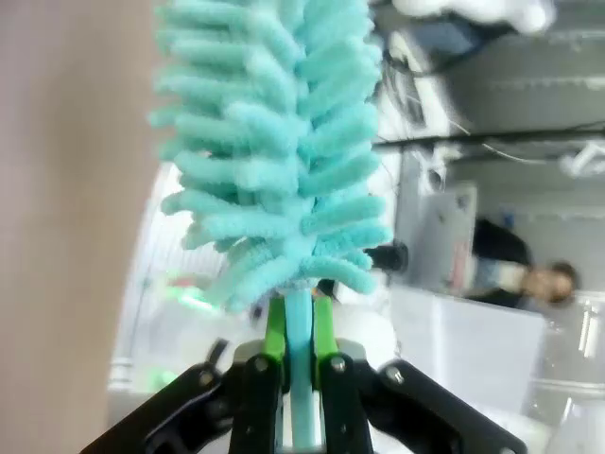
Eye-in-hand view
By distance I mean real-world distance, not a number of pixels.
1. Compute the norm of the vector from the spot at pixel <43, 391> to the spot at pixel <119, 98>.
I get 14.9 in.
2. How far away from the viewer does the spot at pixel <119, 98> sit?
I'd estimate 15.2 in.
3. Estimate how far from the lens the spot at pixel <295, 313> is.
That's 4.9 in.
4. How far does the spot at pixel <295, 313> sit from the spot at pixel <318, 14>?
I'd say 4.1 in.
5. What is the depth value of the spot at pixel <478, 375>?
Approximately 27.0 in.
